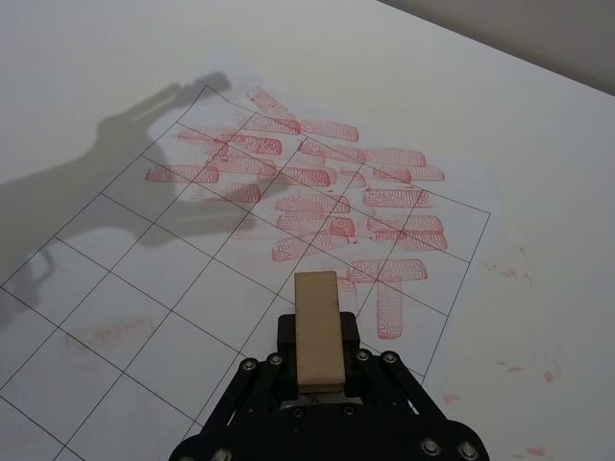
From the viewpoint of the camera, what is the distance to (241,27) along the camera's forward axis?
259mm

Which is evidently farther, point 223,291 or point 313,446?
point 223,291

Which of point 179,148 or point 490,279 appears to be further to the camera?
point 179,148

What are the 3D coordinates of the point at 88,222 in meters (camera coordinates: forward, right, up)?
(0.209, -0.122, 0.005)

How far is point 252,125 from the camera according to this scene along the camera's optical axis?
23.0 cm

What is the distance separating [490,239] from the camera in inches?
7.75

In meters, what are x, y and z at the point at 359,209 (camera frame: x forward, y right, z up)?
(0.210, 0.029, 0.012)

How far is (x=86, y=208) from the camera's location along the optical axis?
21.3 cm

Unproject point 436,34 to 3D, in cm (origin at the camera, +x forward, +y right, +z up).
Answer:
(25.2, 8.6, 13.2)

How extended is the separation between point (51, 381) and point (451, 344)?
0.617 feet

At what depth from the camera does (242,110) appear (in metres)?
0.23

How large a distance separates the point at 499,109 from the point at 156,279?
21.9 cm

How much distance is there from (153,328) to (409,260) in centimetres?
13.4

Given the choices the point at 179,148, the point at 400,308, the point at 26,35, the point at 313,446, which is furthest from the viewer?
the point at 26,35

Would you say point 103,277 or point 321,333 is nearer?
point 321,333

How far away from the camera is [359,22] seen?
258mm

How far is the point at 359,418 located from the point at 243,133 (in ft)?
0.57

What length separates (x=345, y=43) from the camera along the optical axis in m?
0.25

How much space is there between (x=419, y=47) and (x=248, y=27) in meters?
0.12

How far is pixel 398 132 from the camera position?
22.2 centimetres

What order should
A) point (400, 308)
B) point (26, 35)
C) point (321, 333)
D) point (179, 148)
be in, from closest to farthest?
point (321, 333), point (400, 308), point (179, 148), point (26, 35)

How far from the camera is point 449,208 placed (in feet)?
0.68

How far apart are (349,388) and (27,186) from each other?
21.3 centimetres
